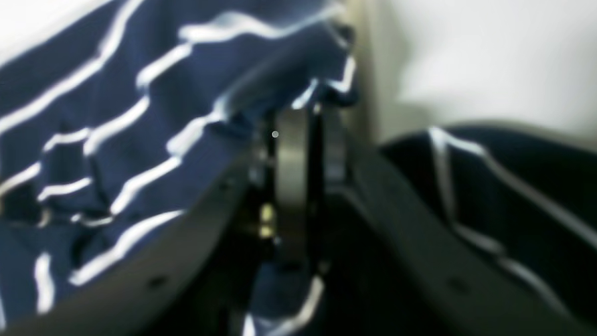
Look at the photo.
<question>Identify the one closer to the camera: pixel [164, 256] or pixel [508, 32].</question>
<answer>pixel [164, 256]</answer>
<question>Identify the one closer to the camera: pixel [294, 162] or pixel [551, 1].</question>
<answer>pixel [294, 162]</answer>
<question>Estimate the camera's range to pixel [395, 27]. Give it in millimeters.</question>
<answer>140 mm</answer>
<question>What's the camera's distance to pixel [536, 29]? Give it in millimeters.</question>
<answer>128 mm</answer>
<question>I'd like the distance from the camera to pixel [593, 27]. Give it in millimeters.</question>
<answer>123 mm</answer>
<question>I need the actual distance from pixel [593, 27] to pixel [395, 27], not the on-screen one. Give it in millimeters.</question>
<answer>67 mm</answer>
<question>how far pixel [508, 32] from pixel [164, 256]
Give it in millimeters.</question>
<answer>136 mm</answer>
